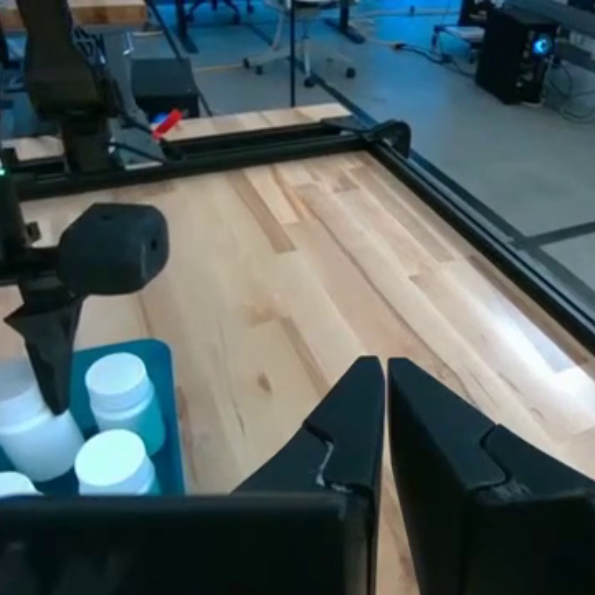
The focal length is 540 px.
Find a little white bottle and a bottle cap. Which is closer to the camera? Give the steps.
Little white bottle: pixel (124, 405), depth ≈ 33.0 cm
Bottle cap: pixel (113, 465), depth ≈ 28.1 cm
Depths: 28.1 < 33.0
Closer: bottle cap
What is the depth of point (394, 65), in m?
3.978
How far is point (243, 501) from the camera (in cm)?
3.5
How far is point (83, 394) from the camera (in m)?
0.374
